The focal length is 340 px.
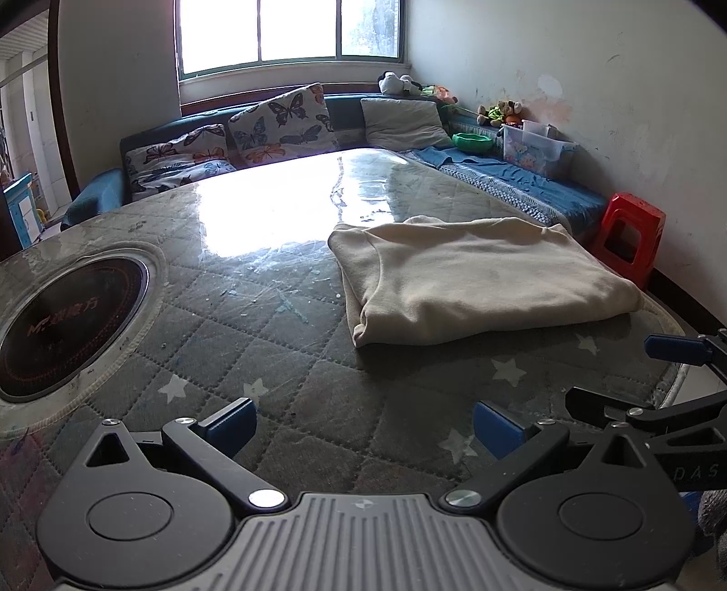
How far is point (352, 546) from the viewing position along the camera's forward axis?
5.1 centimetres

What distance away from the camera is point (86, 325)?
0.829 feet

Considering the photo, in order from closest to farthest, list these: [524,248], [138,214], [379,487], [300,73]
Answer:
[379,487]
[524,248]
[138,214]
[300,73]

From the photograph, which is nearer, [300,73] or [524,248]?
[524,248]

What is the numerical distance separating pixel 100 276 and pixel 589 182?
227.5 centimetres

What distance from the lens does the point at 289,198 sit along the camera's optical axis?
1.489 ft

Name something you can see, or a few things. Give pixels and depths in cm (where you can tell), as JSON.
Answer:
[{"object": "round black cooktop", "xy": [68, 318]}, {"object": "quilted table", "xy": [273, 346], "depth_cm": 23.5}]

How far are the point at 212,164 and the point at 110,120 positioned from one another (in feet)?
2.75

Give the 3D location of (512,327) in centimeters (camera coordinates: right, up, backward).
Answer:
(10.8, -0.5, -23.4)

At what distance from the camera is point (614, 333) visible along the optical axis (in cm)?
24.7

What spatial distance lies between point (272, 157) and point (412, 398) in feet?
6.28

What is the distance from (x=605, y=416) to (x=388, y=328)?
0.445ft

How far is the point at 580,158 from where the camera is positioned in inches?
63.01

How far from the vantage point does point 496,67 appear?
1.81 m

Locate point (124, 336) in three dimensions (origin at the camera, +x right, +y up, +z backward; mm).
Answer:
(-211, -14, -241)

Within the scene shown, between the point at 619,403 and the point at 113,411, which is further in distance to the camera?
the point at 113,411

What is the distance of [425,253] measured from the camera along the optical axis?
296mm

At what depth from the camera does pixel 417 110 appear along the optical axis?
2.02 meters
